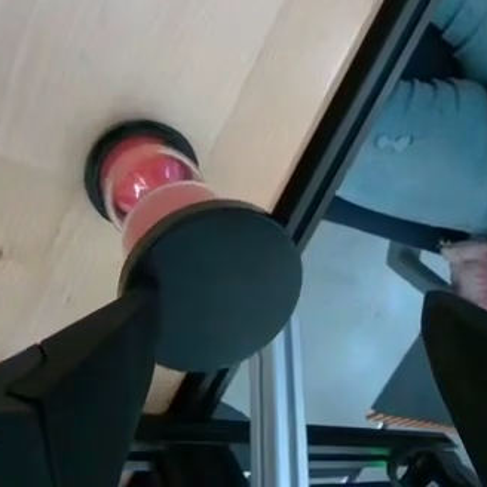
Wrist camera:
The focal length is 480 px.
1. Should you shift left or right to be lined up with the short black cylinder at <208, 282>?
Left, judging by the image.
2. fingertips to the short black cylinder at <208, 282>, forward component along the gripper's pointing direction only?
Looks like 0.3 inches.
